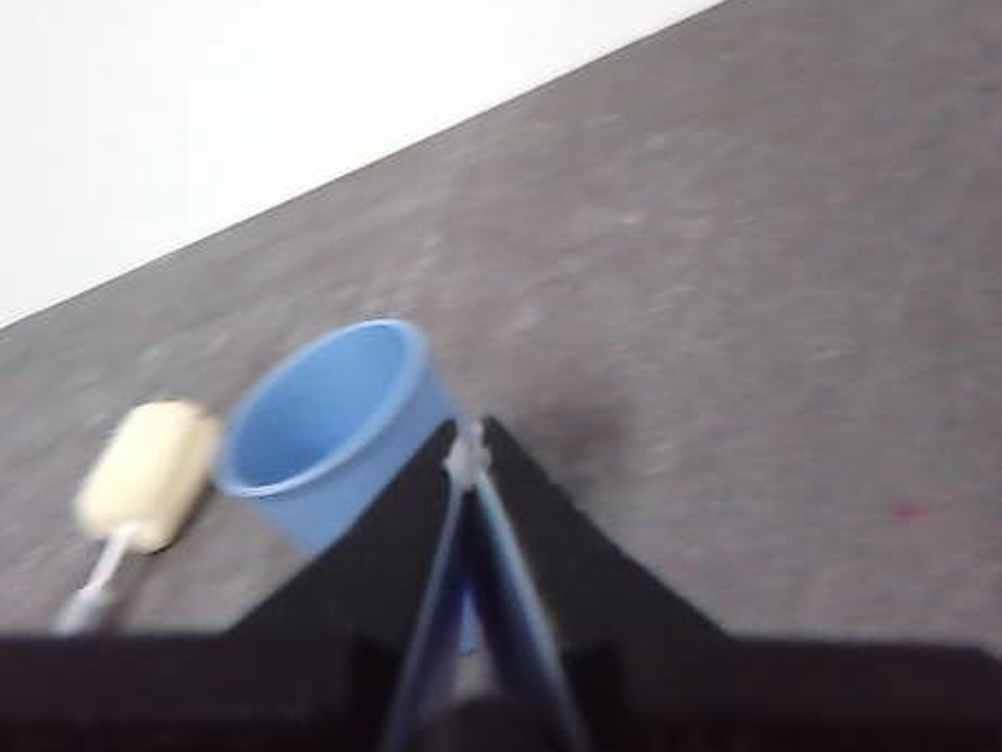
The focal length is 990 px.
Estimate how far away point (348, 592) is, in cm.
8.5
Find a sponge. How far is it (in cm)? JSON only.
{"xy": [150, 471], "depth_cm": 52.5}
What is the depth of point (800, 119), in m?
0.544
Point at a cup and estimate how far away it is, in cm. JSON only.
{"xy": [330, 429], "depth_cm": 38.4}
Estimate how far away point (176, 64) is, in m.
0.836
